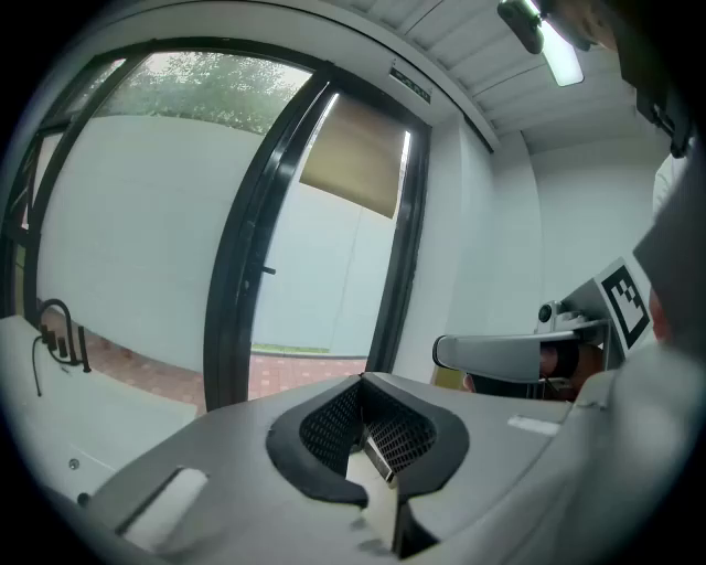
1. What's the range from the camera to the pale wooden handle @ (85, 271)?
pale wooden handle not visible
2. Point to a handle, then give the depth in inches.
(265, 269), 25.6 inches
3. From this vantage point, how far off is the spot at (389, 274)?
36.0 inches
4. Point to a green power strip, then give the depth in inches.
not in this picture
